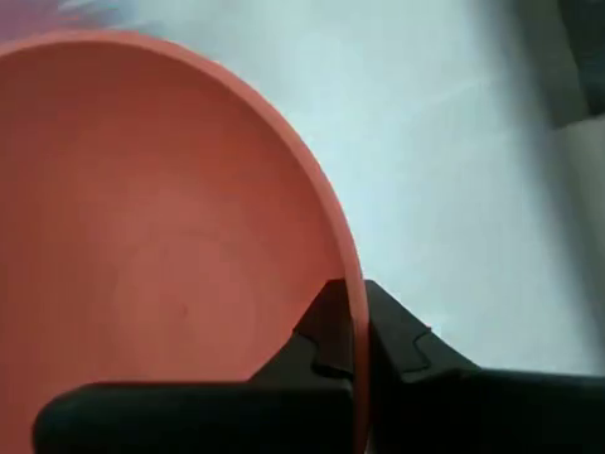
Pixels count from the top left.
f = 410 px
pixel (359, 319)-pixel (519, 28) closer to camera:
Pixel (359, 319).
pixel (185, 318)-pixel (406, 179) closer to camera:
Pixel (185, 318).
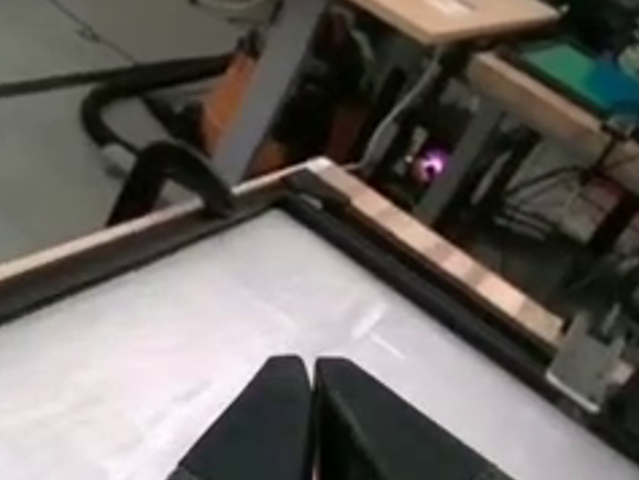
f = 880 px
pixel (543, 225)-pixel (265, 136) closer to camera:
Pixel (265, 136).
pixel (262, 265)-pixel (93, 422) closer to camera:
Pixel (93, 422).
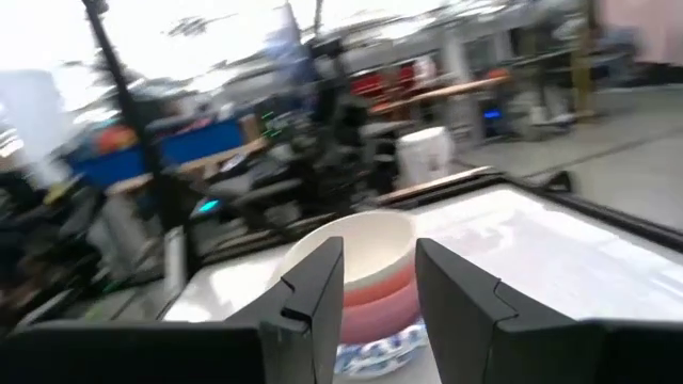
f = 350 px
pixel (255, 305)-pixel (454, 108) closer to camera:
Pixel (255, 305).
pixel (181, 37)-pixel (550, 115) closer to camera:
Pixel (181, 37).
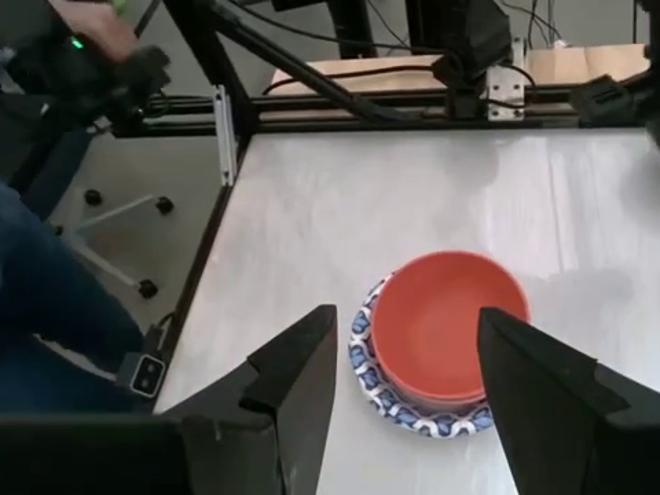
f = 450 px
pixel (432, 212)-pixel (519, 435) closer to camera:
Pixel (519, 435).
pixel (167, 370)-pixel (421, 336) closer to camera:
Pixel (421, 336).
